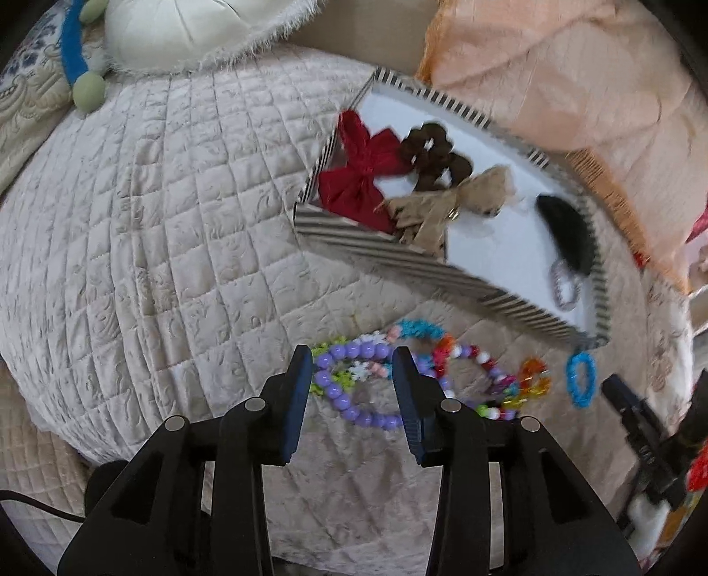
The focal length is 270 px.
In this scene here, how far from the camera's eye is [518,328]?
0.20 meters

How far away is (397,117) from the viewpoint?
252 millimetres

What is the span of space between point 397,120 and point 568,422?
36.3 cm

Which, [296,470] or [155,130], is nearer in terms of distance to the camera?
[296,470]

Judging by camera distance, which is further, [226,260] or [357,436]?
[226,260]

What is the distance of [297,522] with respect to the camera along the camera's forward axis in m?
0.12

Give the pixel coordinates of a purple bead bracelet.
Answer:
(341, 381)

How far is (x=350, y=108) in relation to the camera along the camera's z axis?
194 millimetres

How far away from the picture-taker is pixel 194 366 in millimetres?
141

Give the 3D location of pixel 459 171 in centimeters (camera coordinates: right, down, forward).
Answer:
(9.0, -9.8, 19.8)

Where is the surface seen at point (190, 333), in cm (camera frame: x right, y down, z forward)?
(-9.9, 2.7, 14.7)

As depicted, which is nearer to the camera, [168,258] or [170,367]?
[170,367]

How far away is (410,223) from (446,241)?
0.04 metres

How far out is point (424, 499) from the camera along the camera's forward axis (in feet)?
0.46

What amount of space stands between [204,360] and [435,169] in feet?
0.73

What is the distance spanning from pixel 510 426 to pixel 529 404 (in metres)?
0.16

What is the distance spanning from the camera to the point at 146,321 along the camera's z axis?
0.459 ft

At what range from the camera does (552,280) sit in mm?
230
